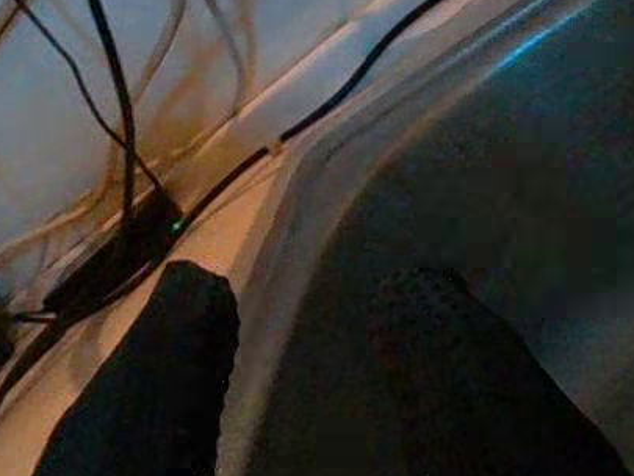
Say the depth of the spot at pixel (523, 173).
The spot at pixel (523, 173) sits about 31.9 centimeters away.

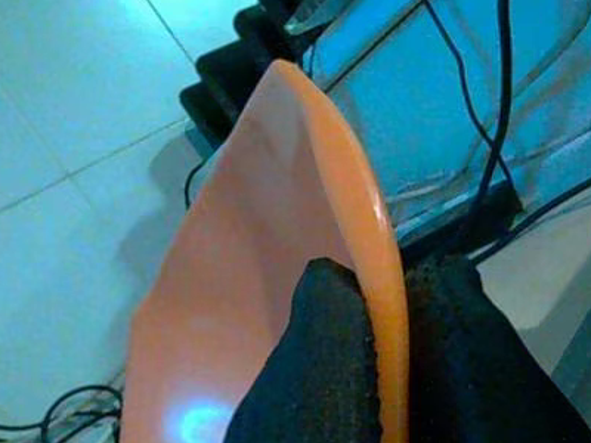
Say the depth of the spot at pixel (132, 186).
The spot at pixel (132, 186) sits about 91.1 centimeters away.

